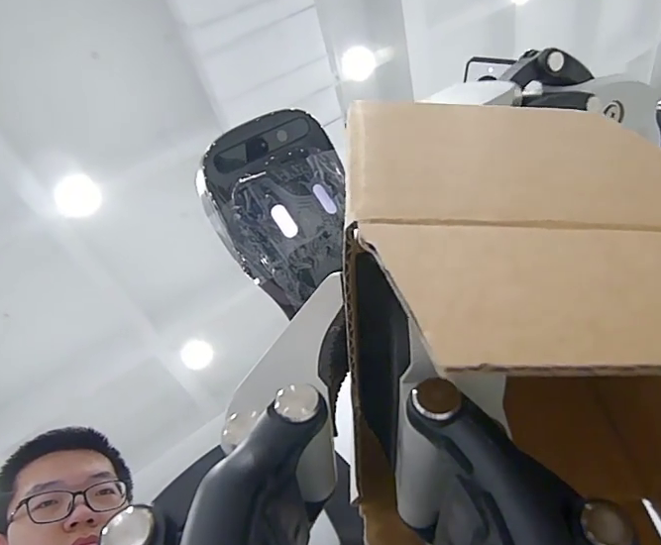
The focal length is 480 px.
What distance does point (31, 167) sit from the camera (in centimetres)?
444.1

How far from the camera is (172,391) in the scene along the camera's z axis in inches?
238.88

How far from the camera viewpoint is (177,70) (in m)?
4.429

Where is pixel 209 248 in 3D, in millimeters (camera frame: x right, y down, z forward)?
(-1324, -217, 5277)

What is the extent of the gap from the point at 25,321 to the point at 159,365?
1401mm

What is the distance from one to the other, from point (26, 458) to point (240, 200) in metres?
0.552

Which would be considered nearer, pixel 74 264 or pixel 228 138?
pixel 228 138

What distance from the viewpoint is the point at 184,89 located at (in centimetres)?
451.2

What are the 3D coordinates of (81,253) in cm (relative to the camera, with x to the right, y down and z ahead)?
(-242.6, -15.6, 491.0)

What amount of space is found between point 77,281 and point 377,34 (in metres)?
3.932

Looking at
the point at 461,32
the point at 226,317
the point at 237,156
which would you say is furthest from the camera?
the point at 226,317

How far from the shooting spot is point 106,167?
462.3 cm

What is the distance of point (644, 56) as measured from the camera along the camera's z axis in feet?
20.678

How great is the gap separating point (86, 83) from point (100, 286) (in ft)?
6.448

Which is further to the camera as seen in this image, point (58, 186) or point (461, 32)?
point (461, 32)

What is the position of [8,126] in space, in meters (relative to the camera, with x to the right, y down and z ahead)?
(-2.673, -1.190, 4.239)

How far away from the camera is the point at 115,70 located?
4.288 m

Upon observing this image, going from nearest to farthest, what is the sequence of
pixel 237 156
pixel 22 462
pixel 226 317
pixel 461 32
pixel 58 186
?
1. pixel 237 156
2. pixel 22 462
3. pixel 58 186
4. pixel 461 32
5. pixel 226 317

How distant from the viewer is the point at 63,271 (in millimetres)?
5044

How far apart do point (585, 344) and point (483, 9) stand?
5942mm

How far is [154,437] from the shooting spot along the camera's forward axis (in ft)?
20.664

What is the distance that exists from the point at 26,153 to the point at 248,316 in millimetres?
2661

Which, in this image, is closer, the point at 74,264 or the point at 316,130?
the point at 316,130
